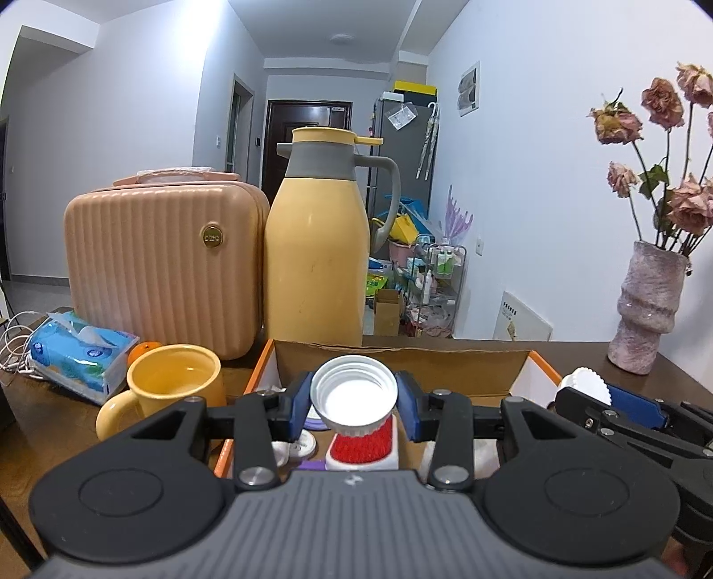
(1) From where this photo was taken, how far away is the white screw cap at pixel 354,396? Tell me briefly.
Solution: Close to 5.5 inches.
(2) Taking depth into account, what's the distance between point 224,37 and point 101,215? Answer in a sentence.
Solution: I get 119.6 inches.
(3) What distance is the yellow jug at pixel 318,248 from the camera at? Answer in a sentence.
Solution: It's about 15.0 inches away.
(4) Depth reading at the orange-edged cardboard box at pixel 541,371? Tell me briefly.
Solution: Roughly 13.9 inches.
